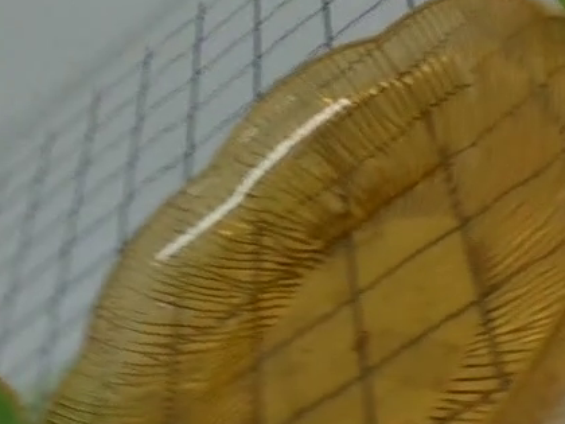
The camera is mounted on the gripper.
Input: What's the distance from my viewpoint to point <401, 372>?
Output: around 390mm
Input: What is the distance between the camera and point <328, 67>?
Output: around 481mm
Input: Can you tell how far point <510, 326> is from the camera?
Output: around 366mm
